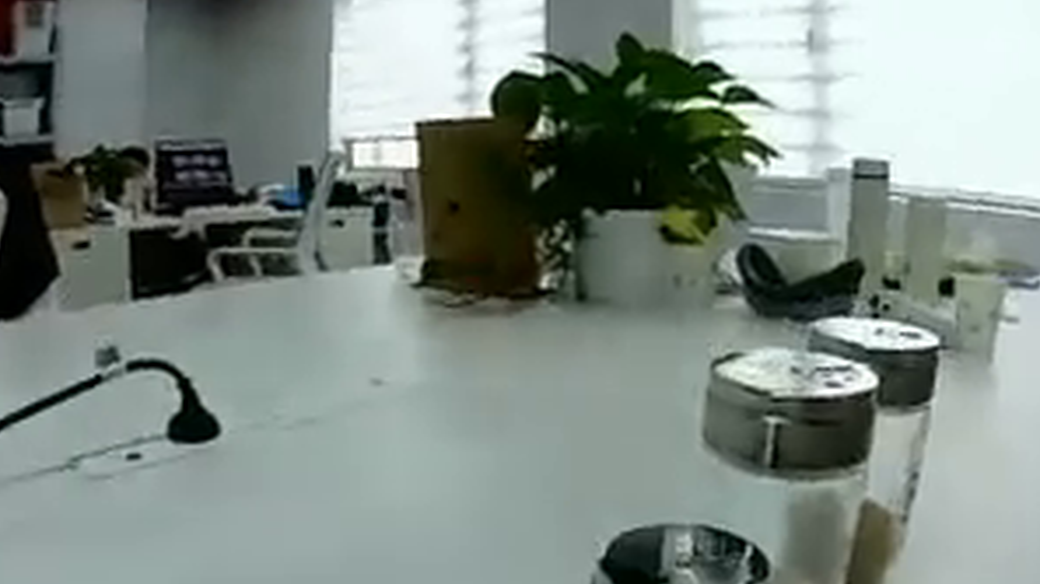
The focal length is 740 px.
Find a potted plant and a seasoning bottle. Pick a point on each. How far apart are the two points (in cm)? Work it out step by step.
Potted plant: at (642, 138), depth: about 90.3 cm
Seasoning bottle: at (898, 351), depth: about 23.3 cm
Gap in the image plane: about 25.4 cm
Depth gap = 90.3 - 23.3 = 67.0 cm
Straight-line distance = sqrt(gap in the image plane^2 + depth gap^2) = sqrt(25.4^2 + 67.0^2) = 71.7 cm
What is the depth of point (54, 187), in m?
2.485
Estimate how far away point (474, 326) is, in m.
0.843
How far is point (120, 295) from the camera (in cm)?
259.4
